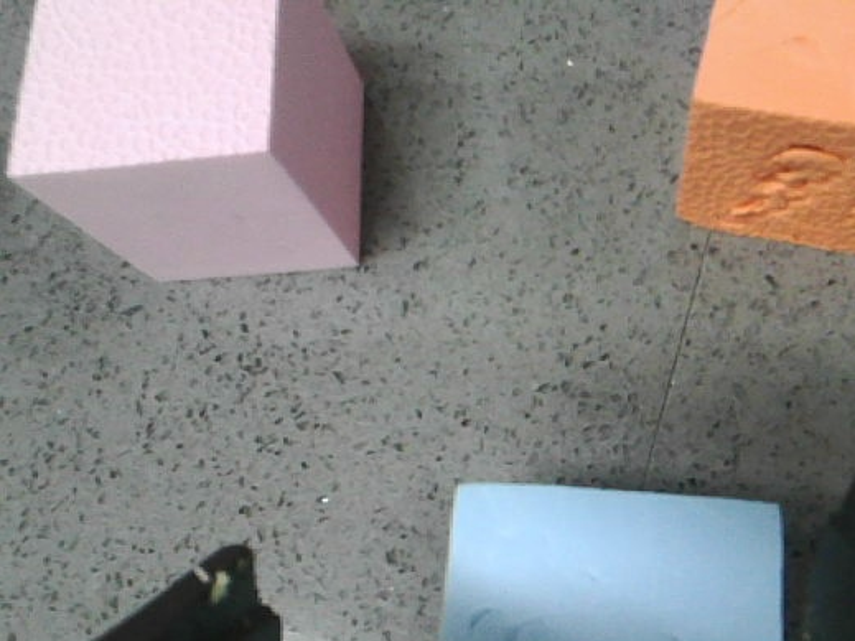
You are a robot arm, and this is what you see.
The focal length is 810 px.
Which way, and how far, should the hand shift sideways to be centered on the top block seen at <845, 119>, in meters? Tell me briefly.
About 0.062 m to the right, I think.
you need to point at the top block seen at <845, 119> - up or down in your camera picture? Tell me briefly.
In the picture, up.
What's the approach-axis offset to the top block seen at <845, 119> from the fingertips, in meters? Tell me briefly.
It's 0.073 m.
